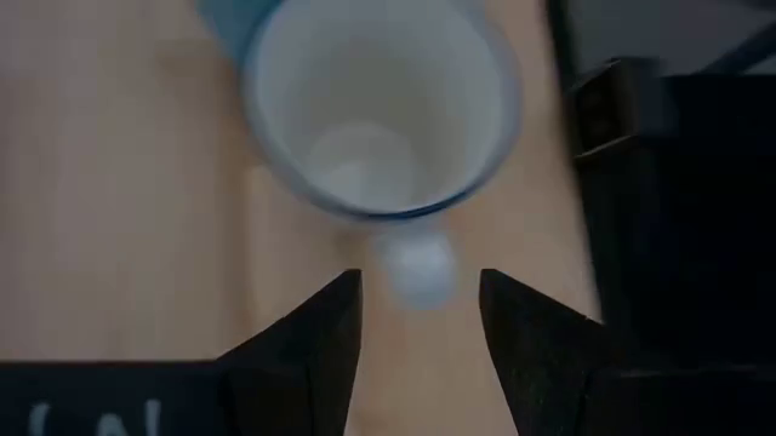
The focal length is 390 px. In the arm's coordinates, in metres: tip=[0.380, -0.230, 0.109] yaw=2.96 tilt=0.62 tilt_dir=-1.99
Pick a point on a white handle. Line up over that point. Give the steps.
White handle: at (416, 267)
Going straight down, the gripper lands at: (377, 306)
Gap right in the image ≈ 0.021 m
Gap up in the image ≈ 0.022 m
Image right, in the arm's axes = (cos(yaw), sin(yaw)) = (cos(2.96), sin(2.96)) = (-0.984, 0.181)
Image up, in the arm's axes = (-sin(yaw), cos(yaw)) = (-0.181, -0.984)
Move = gap right * image right + gap up * image up = 0.021 * (-0.984, 0.181) + 0.022 * (-0.181, -0.984) = (-0.025, -0.018) m
Goal = tip + move = (0.380, -0.230) + (-0.025, -0.018) = (0.355, -0.248) m
Length of the move = sqrt((-0.025)^2 + (-0.018)^2) = 0.031 m
Lined up already (within 0.02 m)? 0.031 >= 0.02, so no
